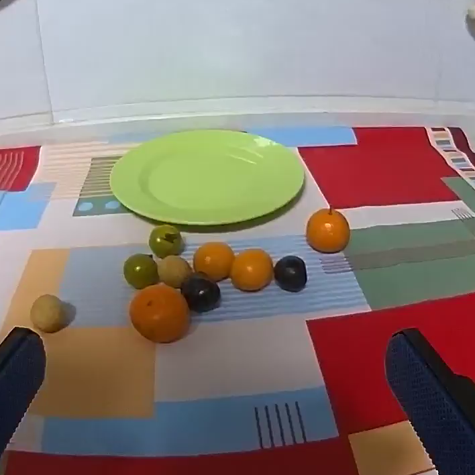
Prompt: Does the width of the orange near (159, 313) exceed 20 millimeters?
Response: Yes

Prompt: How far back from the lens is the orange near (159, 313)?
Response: ~270 millimeters

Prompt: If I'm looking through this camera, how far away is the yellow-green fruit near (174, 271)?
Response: ~324 millimeters

